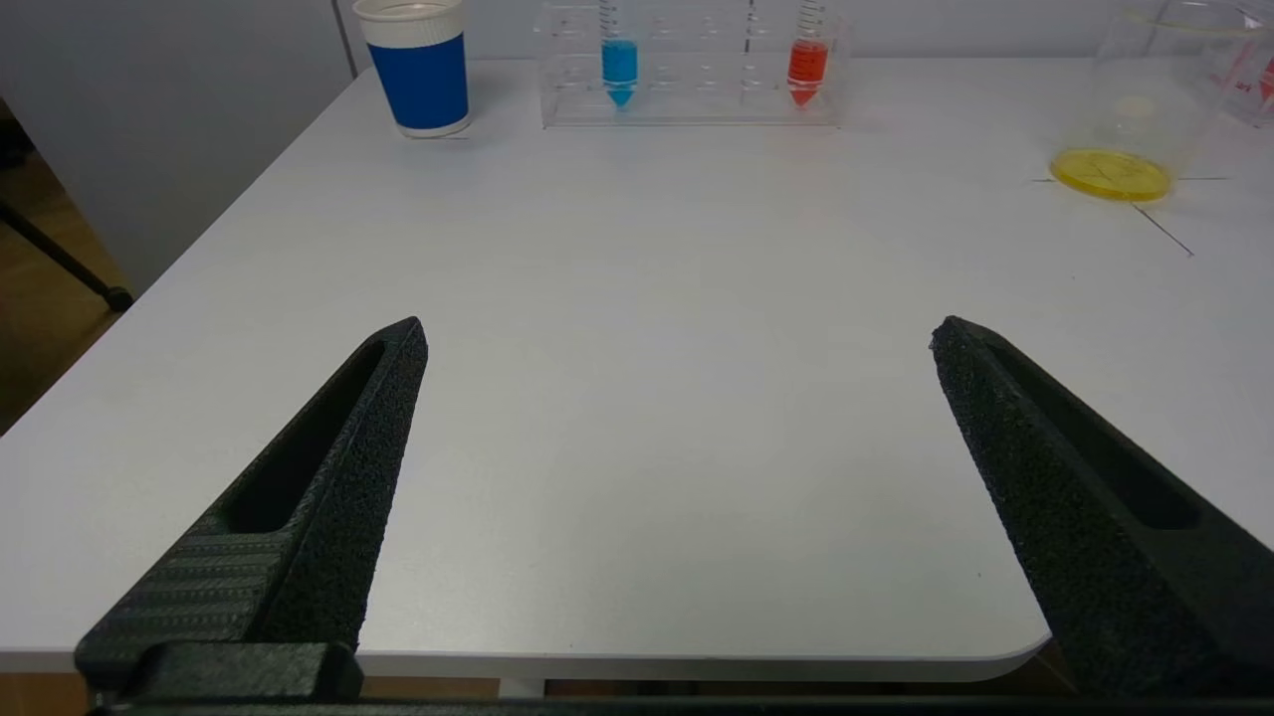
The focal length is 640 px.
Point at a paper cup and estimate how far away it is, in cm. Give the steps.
Position in the image: (431, 71)
Endpoints: (377, 69), (464, 64)
Span in pixels = √((464 - 377)² + (69 - 64)²) = 87 px
True span ≈ 6.4 cm
Distance = focal length · true span / span in pixels = 640 · 6.4 / 87 = 47.1 cm
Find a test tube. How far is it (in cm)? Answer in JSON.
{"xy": [807, 68], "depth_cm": 52.0}
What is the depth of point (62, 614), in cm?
22.3
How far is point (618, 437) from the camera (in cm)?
27.5
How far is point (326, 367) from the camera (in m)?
0.311
